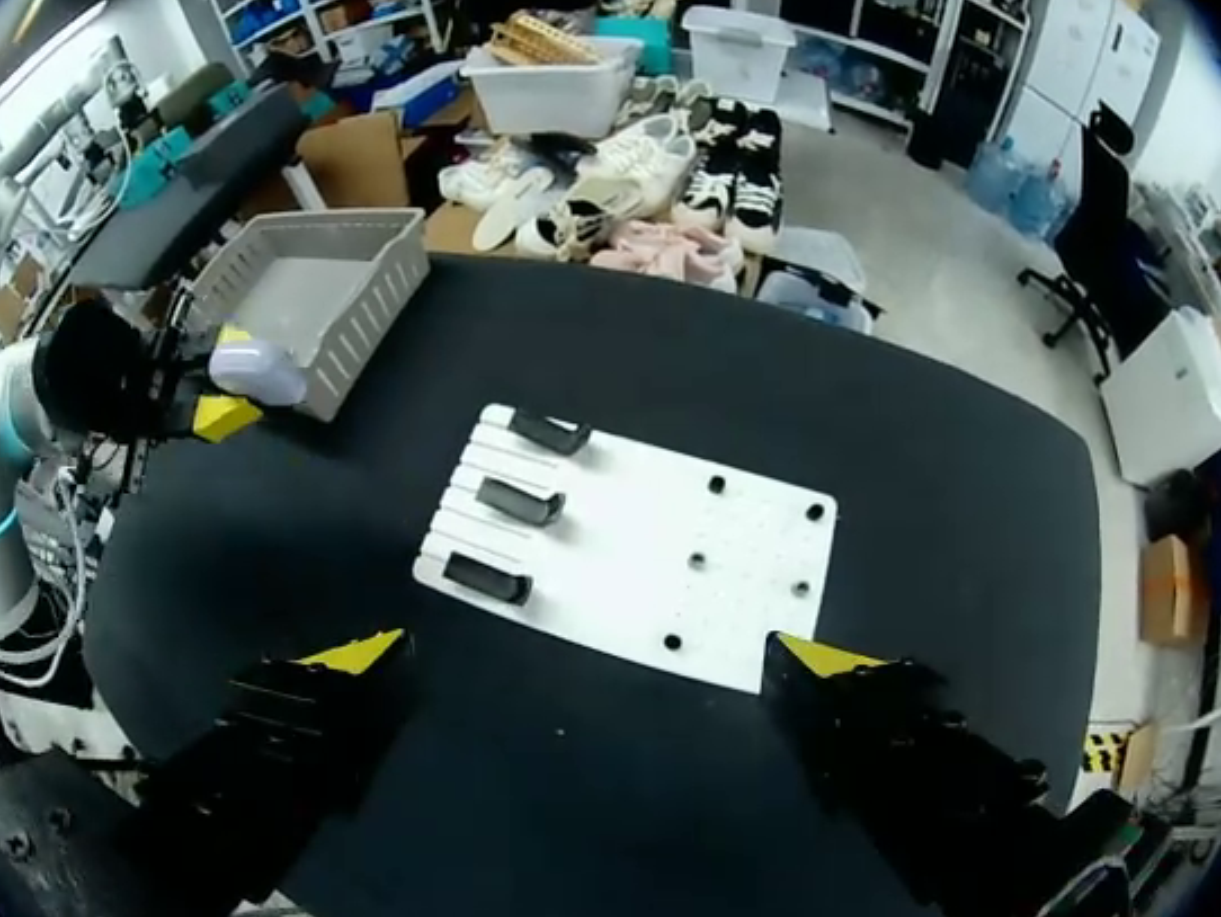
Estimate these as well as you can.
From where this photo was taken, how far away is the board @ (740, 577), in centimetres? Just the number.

32.2

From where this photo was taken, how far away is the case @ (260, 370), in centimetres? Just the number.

18.3

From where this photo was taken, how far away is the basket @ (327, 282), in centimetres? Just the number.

51.1

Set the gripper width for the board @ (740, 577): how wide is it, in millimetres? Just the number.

157

